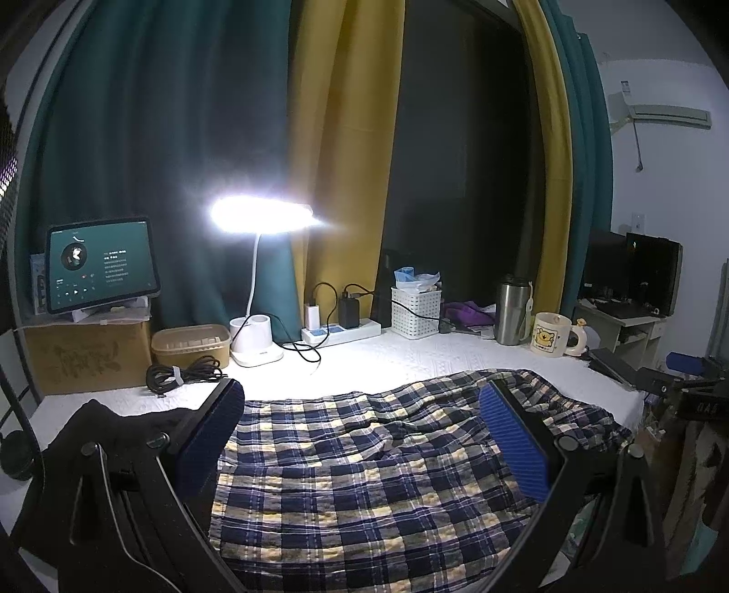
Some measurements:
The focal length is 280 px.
### How far off is the surface at column 406, row 111 from the surface at column 411, row 127? Round it. Write numbers in words.
two inches

### How far off is the surface at column 411, row 127 from whoever took this picture? Round it. Write numbers in words.
twenty-seven inches

### What is the distance between the surface at column 342, row 417 and the surface at column 228, row 420, measured point to point? Round it. Write numbers in words.
twelve inches

### How far would I have to move to get from the surface at column 281, row 234 to the surface at column 207, row 257 in a straight line? Round it. Write numbers in words.
six inches

### Which of the surface at column 564, row 375 and the surface at column 228, row 420 is at the front, depth-wise?
the surface at column 228, row 420

### Please determine whether the surface at column 207, row 257 is closer to the camera than the surface at column 342, row 417. (yes/no)
no

